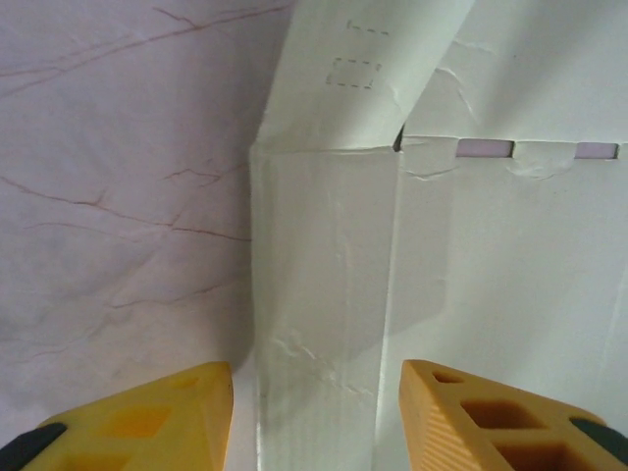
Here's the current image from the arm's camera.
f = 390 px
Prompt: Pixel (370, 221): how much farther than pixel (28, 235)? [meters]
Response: 0.024 m

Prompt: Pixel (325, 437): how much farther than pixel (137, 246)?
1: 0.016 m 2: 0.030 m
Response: 2: 0.030 m

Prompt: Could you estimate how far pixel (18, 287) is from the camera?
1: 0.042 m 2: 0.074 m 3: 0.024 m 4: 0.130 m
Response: 2: 0.074 m

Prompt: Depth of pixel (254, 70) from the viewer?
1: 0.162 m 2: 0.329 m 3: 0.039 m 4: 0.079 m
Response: 4: 0.079 m

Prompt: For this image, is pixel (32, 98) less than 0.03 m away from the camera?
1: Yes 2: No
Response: 2: No

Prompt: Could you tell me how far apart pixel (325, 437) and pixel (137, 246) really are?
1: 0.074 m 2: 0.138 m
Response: 1: 0.074 m

